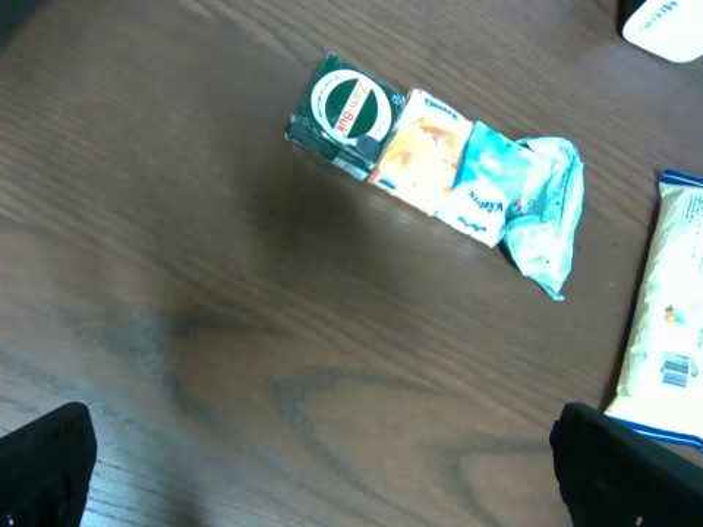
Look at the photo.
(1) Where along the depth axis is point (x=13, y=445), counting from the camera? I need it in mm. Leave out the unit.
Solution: 72
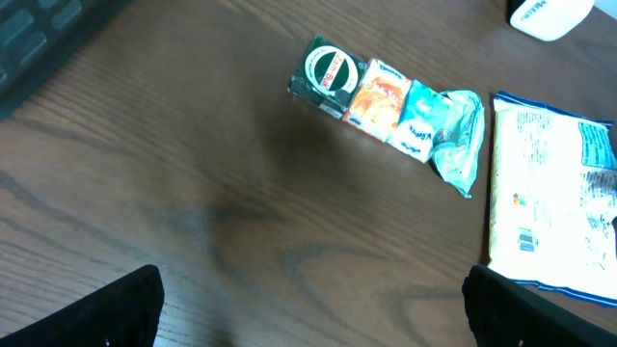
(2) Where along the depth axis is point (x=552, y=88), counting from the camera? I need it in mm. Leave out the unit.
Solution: 437
